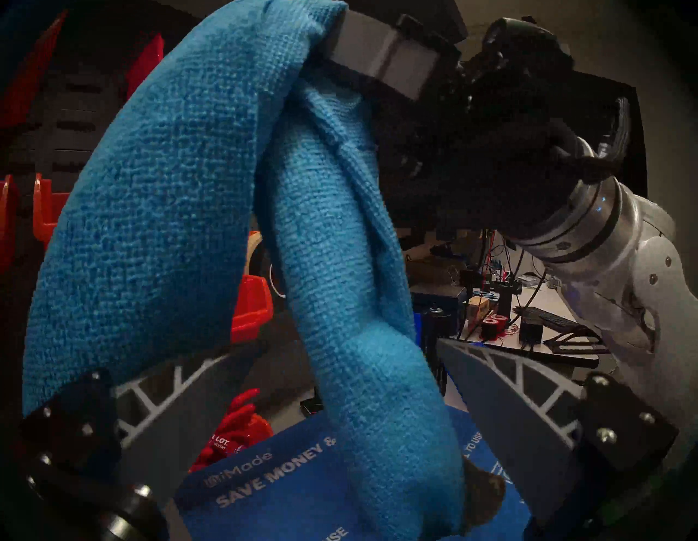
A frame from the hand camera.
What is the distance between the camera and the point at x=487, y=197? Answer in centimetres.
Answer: 13.0 centimeters
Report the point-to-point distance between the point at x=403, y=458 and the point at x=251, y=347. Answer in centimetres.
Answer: 7.0 centimeters
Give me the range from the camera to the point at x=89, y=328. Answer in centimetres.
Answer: 6.3 centimeters
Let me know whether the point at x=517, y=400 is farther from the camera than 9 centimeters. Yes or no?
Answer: No
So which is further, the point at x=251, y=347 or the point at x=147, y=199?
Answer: The point at x=251, y=347
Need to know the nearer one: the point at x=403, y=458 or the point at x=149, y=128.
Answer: The point at x=149, y=128
